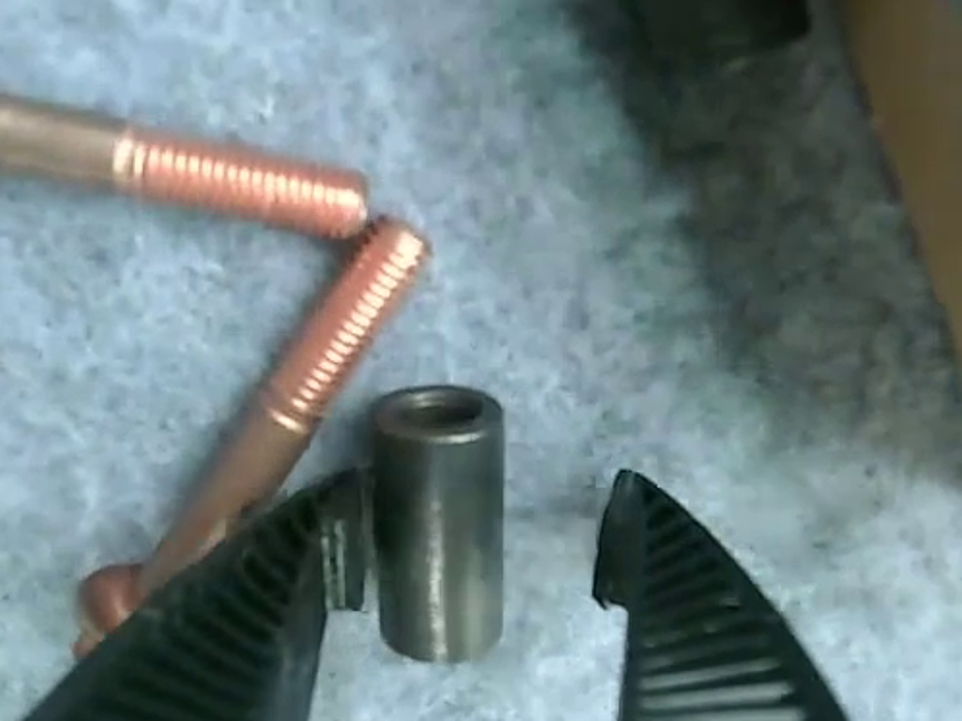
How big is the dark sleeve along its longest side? 36 millimeters.
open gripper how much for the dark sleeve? 16 millimeters.
